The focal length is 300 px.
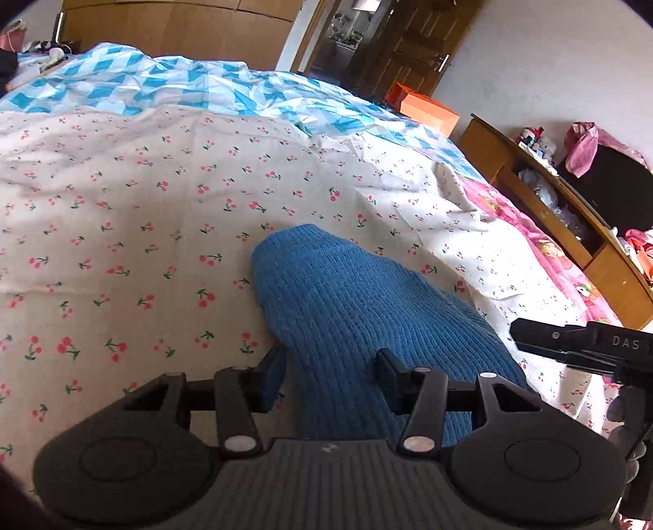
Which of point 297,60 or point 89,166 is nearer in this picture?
point 89,166

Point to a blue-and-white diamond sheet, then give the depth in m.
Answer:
(172, 82), 0.510 m

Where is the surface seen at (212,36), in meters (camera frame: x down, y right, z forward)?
(-1.615, -0.763, 1.381)

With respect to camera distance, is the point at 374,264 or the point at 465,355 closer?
the point at 465,355

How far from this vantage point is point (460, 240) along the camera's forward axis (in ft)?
1.318

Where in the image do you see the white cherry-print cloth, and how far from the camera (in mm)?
(123, 228), 220 mm

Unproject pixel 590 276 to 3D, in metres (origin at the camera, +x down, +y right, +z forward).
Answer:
(-0.028, 1.045, 0.882)

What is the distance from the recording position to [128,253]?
0.207 metres

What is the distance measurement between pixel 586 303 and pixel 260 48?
2.261m

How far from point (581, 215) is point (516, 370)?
135.4 centimetres

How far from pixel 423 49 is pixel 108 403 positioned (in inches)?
115.30

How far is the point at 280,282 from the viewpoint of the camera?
20.9 centimetres

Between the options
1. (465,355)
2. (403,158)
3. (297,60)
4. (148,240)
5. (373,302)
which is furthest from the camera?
(297,60)

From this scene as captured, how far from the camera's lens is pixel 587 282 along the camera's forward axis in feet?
1.715

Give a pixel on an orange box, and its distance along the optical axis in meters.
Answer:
(429, 110), 0.999 meters

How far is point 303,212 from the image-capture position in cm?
32.6

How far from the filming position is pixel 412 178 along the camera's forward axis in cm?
55.3

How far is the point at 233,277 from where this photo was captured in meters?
0.233

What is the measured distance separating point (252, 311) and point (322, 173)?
22.5 cm

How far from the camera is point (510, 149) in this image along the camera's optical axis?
1.206 m

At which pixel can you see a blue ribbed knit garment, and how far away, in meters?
(347, 314), 0.178 meters

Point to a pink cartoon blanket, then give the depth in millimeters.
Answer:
[543,245], 565 millimeters
